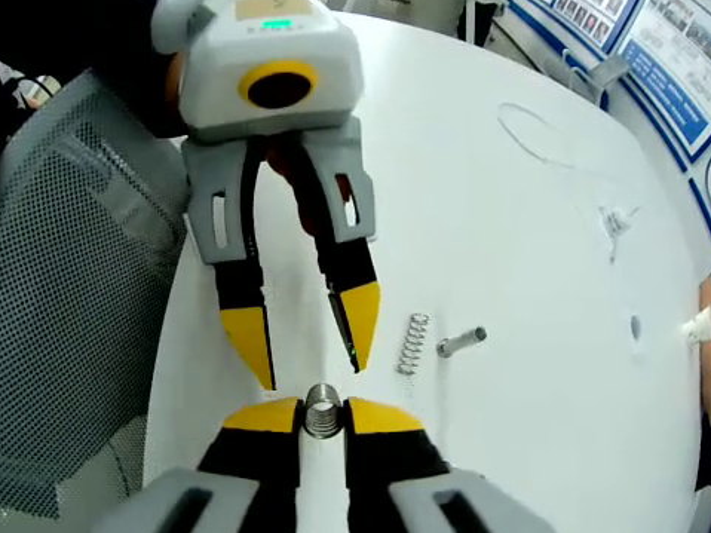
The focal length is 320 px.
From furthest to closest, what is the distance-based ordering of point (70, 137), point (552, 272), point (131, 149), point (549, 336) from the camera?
point (552, 272) > point (549, 336) > point (131, 149) > point (70, 137)

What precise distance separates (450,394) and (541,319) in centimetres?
13.9

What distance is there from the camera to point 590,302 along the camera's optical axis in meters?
0.32

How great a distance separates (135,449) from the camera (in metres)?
0.18

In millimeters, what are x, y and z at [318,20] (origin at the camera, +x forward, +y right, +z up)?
(80, -10, 81)

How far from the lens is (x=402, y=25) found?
0.56m

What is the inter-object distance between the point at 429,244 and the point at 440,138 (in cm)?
16.9

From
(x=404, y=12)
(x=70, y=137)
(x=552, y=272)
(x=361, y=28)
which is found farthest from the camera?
(x=404, y=12)

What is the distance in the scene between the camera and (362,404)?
0.348 ft

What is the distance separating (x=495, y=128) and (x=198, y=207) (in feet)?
1.50

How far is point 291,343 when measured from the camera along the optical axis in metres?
0.24

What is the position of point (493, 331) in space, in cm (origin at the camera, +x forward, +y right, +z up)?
(27.6, 13.3, -6.3)

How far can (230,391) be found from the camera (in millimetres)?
210

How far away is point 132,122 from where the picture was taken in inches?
7.46

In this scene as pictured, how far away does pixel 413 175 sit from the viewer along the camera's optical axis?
337mm

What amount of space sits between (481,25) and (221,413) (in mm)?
2931

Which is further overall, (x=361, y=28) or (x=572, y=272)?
(x=361, y=28)

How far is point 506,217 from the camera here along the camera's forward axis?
343mm

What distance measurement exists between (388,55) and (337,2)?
220.9cm

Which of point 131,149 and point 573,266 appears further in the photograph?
point 573,266

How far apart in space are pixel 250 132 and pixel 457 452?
0.27 meters

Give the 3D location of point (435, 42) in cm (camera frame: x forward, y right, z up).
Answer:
(54.6, 19.1, 48.8)

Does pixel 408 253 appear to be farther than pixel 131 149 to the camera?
Yes
